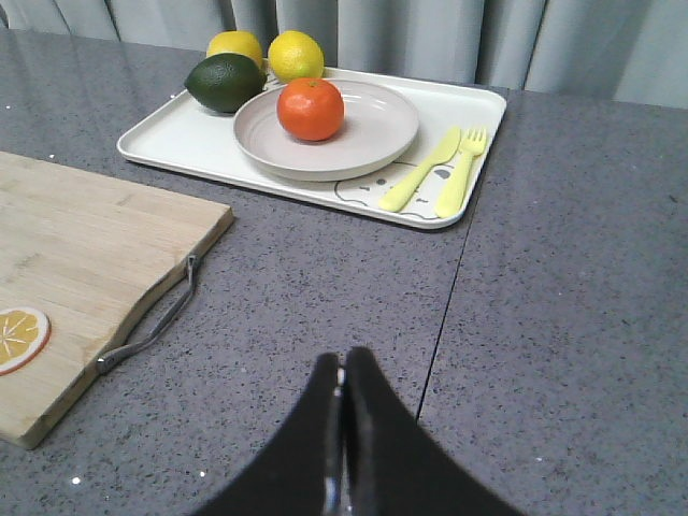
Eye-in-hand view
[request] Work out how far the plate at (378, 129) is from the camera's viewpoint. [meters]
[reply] 0.585 meters.
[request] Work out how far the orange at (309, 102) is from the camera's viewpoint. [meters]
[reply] 0.539 meters.
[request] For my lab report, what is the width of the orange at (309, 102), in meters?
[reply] 0.068 meters.
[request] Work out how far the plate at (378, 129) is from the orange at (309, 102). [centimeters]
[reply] 8.9 centimeters.
